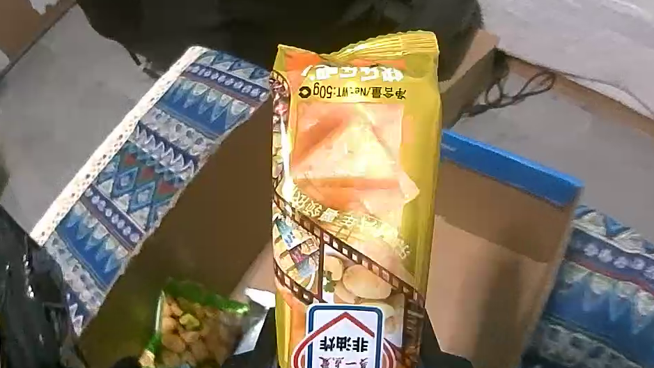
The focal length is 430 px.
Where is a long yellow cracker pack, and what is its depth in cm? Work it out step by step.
Pixel: (355, 114)
Opposite edges: (278, 348), (418, 348)
Size in pixels = 418 - 278 = 140 px
Real size ≈ 3.2 cm
Distance from the camera = focal length * real size / size in pixels = 430 * 3.2 / 140 = 9.8 cm
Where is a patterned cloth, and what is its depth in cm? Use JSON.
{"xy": [641, 343], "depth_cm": 23.9}
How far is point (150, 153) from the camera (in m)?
0.45
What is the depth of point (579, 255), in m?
0.29
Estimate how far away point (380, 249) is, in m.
0.09
